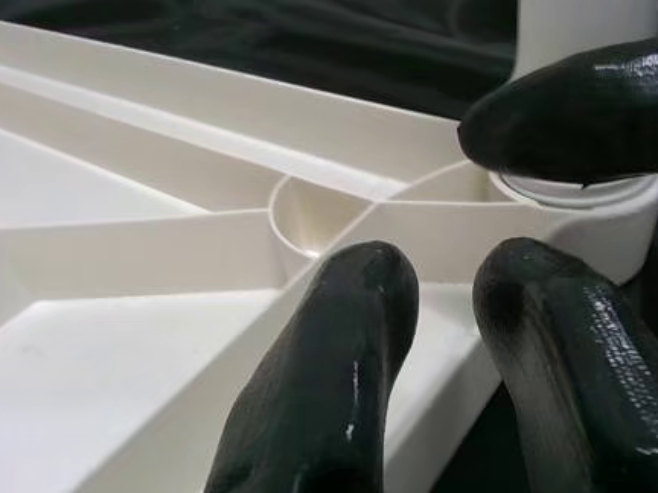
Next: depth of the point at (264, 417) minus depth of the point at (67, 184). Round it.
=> -23 cm
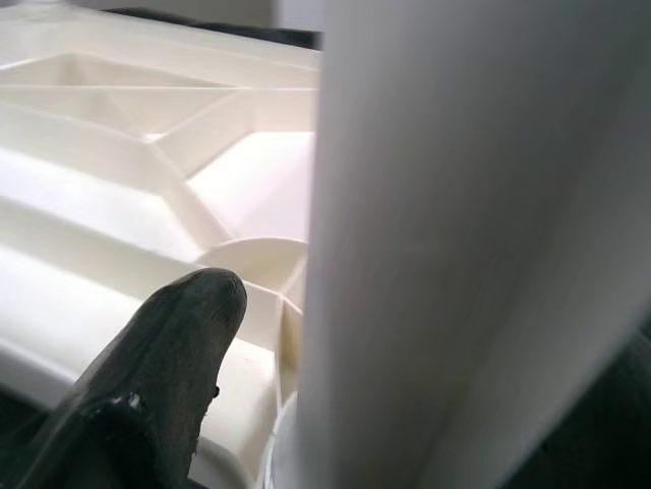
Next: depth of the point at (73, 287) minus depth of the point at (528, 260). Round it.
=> 8 cm
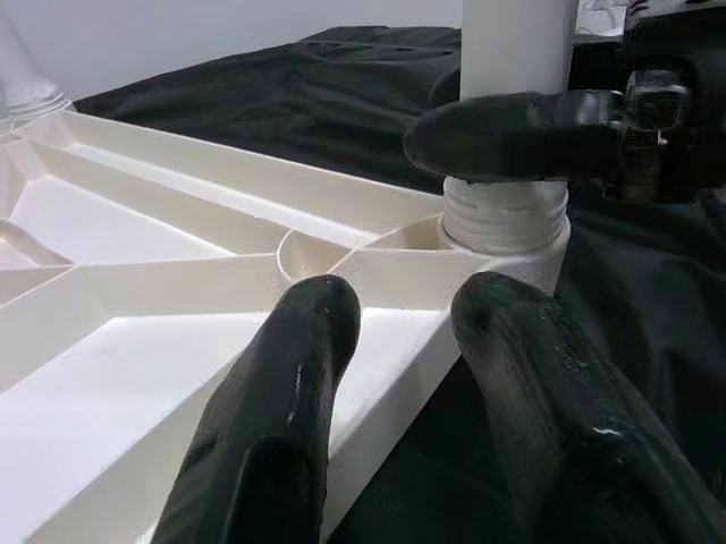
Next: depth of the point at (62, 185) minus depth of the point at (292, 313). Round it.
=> 26 cm
